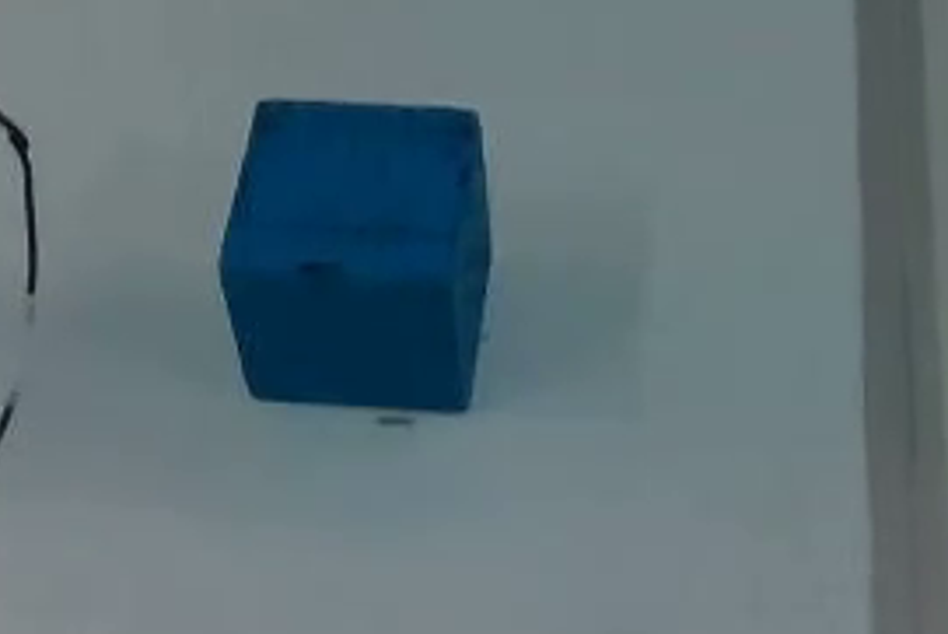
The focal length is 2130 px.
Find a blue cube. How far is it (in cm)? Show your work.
Pixel: (358, 253)
Endpoints: (346, 405), (364, 108)
Size in the image = √((364 − 346)² + (405 − 108)²) = 298 px
True size ≈ 6.5 cm
Depth = focal length × true size / size in the image = 2130 × 6.5 / 298 = 46.5 cm
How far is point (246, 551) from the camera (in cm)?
45.1
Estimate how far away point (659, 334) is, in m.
0.479
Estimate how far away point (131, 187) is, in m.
0.518
